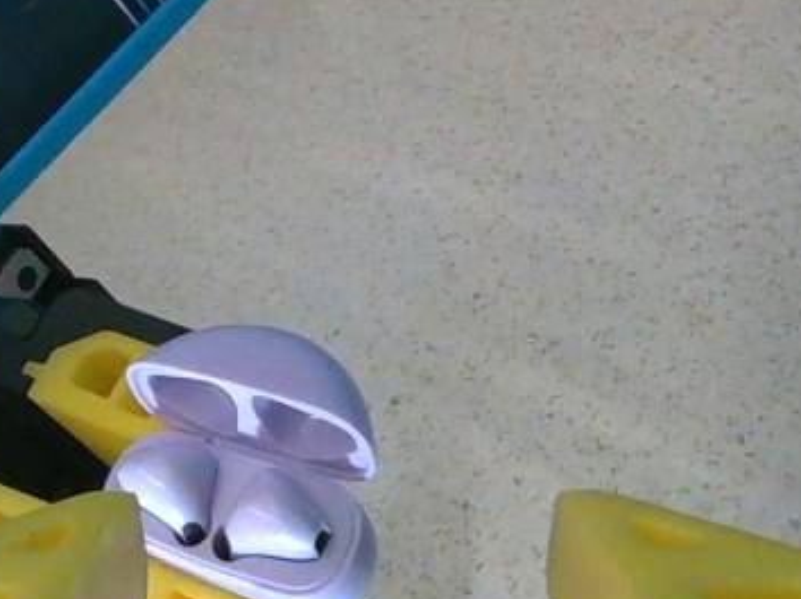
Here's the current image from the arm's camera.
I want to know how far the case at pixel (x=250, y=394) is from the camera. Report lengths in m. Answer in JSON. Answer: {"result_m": 0.144}
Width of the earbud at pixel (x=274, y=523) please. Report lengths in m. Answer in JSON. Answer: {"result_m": 0.015}
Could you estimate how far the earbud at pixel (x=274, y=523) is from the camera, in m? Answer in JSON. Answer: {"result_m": 0.137}
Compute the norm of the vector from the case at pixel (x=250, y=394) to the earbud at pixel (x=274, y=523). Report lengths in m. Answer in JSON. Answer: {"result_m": 0.020}
